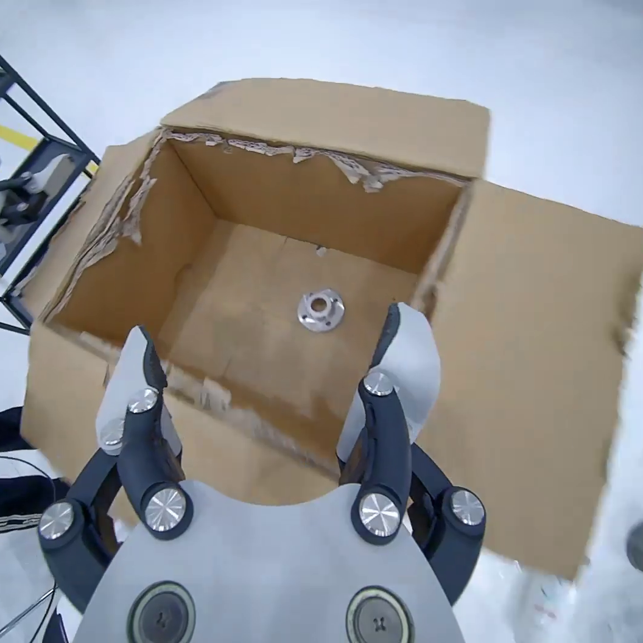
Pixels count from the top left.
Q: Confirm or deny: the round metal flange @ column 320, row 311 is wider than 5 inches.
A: no
